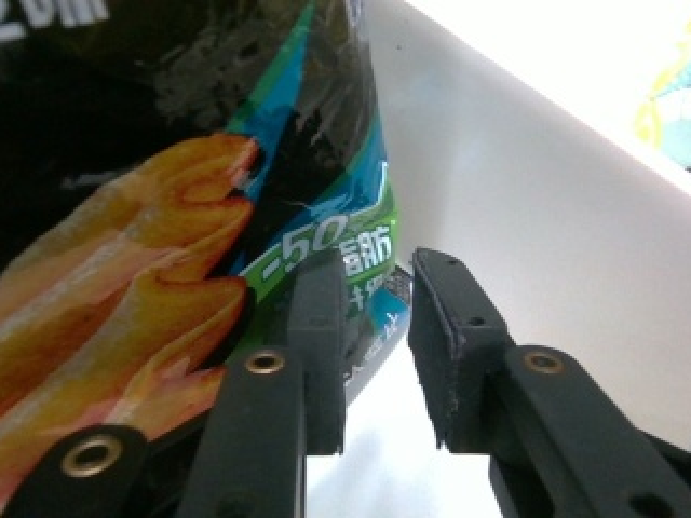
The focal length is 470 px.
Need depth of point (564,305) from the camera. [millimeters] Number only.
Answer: 114
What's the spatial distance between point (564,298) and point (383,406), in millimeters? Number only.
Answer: 59
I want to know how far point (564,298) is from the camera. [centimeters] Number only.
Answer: 11.4
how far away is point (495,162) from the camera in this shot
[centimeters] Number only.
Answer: 11.0
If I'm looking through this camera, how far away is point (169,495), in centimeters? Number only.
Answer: 6.0
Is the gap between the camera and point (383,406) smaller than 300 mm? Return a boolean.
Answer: true
